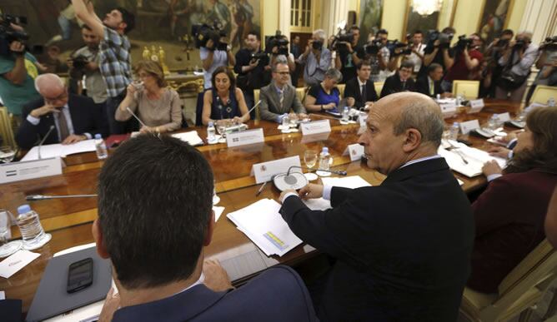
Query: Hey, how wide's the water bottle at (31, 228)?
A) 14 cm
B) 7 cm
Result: B
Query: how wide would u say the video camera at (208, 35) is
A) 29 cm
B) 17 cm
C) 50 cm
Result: A
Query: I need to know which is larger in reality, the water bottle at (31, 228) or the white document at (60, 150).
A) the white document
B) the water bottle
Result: A
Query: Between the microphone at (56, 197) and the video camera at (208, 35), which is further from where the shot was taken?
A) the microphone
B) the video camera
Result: B
